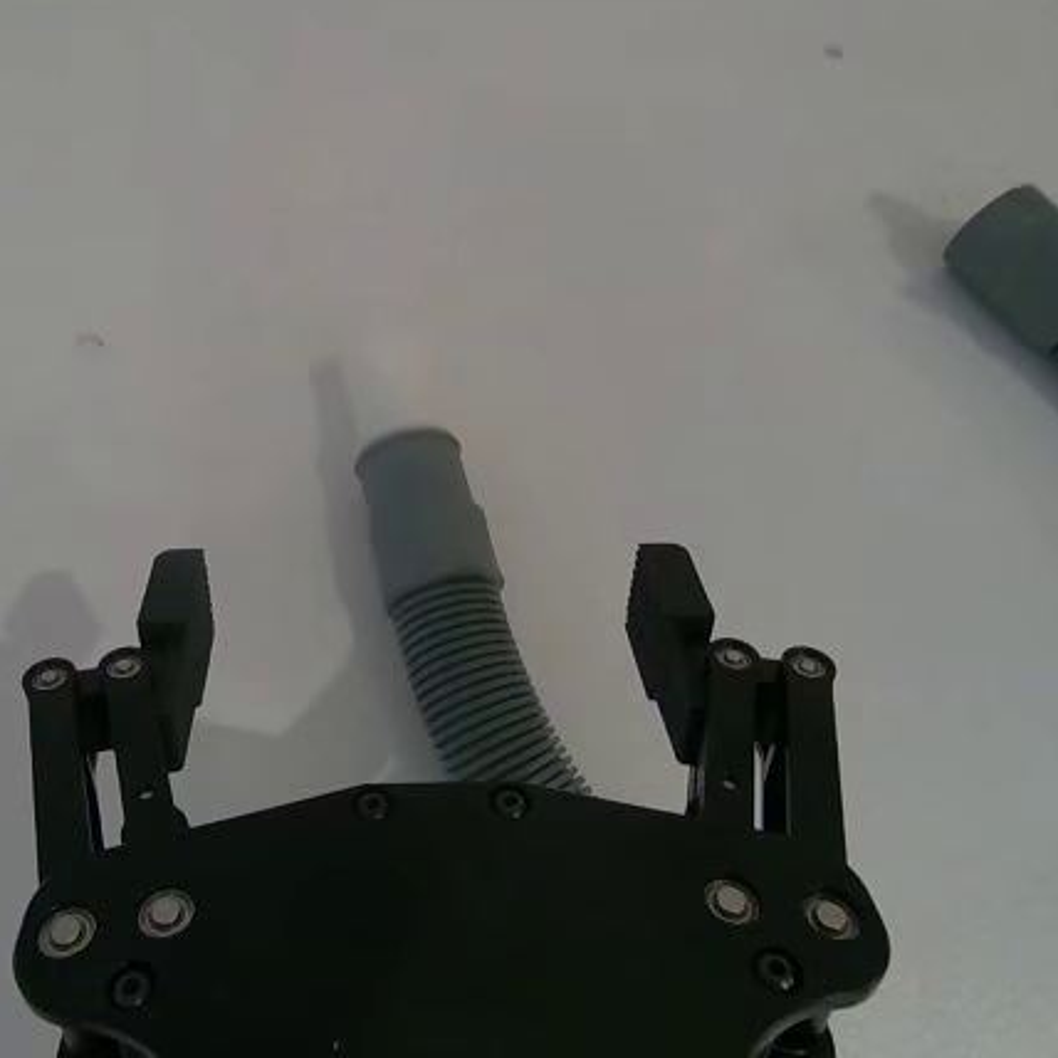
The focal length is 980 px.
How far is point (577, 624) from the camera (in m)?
0.211
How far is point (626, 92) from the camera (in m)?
0.279
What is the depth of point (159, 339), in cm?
22.9
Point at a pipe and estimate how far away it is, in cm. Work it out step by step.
Location: (468, 658)
Opposite edges: (399, 646), (503, 607)
Span in pixels = √((503 - 399)² + (646 - 607)²) = 111 px
Actual span ≈ 2.2 cm
Depth = focal length · actual span / span in pixels = 980 · 2.2 / 111 = 19.4 cm
